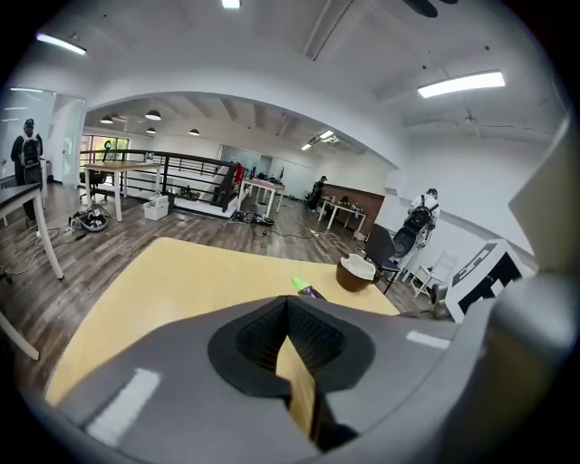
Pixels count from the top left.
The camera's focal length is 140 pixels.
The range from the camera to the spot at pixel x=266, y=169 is 5.38 meters.
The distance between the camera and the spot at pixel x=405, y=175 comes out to 2.70 meters.
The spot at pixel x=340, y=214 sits 5.44 meters from the camera.
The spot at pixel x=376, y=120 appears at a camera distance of 2.24 meters.
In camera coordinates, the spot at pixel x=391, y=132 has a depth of 2.39 meters.
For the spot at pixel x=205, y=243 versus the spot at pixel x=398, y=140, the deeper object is the spot at pixel x=398, y=140.
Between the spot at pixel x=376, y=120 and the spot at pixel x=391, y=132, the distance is 0.55 meters.
